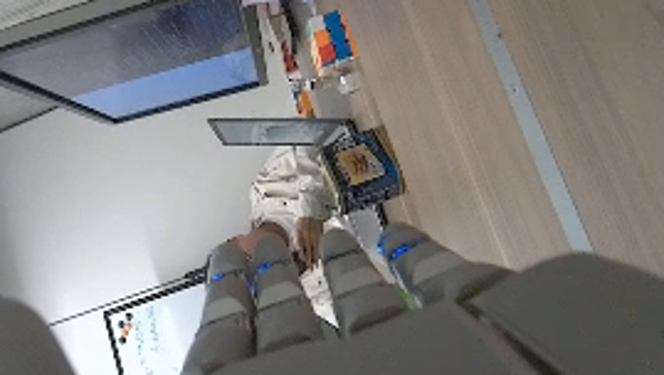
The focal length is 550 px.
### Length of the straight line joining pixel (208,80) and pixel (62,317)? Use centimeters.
Around 166.7 cm, point to point.

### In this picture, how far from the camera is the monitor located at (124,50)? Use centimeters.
Close to 69.4 cm.

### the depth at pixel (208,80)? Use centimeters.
Somewhere near 98.0 cm.

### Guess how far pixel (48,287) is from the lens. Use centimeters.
It's 217.1 cm away.

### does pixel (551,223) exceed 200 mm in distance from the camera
Yes.

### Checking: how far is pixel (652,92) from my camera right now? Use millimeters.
It's 227 mm away.

